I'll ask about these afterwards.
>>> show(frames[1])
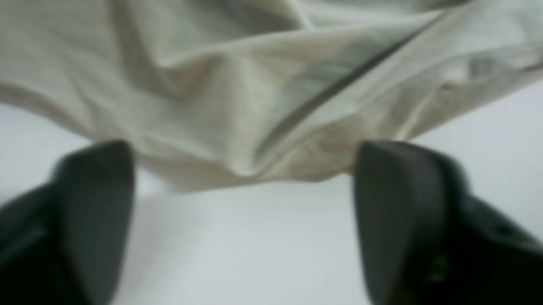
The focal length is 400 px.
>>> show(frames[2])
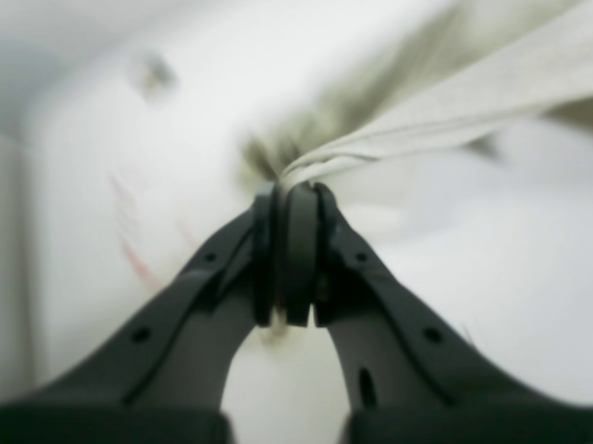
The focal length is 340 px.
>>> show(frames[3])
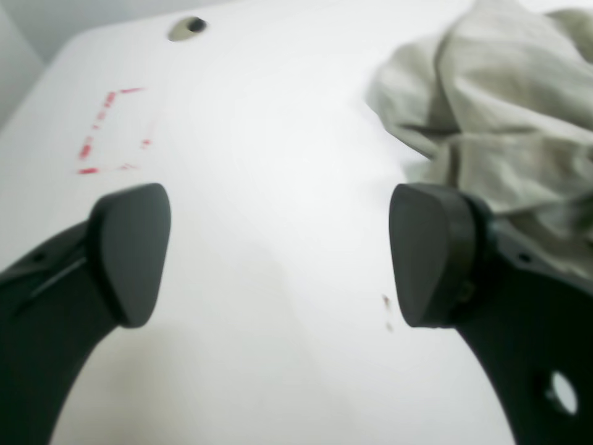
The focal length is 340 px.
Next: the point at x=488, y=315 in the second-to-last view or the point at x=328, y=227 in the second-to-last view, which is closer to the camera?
When the point at x=488, y=315 in the second-to-last view and the point at x=328, y=227 in the second-to-last view are compared by distance to the camera, the closer is the point at x=328, y=227 in the second-to-last view.

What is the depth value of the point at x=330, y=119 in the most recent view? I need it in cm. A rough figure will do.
The point at x=330, y=119 in the most recent view has a depth from the camera of 33 centimetres.

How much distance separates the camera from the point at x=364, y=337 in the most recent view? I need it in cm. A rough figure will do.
The point at x=364, y=337 in the most recent view is at a depth of 21 centimetres.

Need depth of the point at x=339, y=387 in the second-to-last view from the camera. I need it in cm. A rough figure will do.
From the lens, the point at x=339, y=387 in the second-to-last view is about 28 centimetres away.

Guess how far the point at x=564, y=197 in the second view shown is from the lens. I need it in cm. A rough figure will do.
The range from the camera to the point at x=564, y=197 in the second view shown is 26 centimetres.

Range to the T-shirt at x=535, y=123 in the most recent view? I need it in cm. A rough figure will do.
The distance between the lens and the T-shirt at x=535, y=123 in the most recent view is 21 centimetres.

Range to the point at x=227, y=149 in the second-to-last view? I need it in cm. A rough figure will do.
The distance between the lens and the point at x=227, y=149 in the second-to-last view is 37 centimetres.

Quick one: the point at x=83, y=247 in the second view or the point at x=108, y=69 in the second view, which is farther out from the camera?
Between the point at x=108, y=69 in the second view and the point at x=83, y=247 in the second view, the more distant from the lens is the point at x=108, y=69 in the second view.

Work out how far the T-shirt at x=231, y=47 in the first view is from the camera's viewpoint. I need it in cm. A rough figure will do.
The distance between the camera and the T-shirt at x=231, y=47 in the first view comes out to 17 centimetres.

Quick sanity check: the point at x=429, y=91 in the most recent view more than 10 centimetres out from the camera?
yes

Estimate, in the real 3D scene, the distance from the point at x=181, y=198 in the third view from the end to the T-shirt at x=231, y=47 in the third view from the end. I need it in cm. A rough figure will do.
The straight-line distance between the point at x=181, y=198 in the third view from the end and the T-shirt at x=231, y=47 in the third view from the end is 7 centimetres.

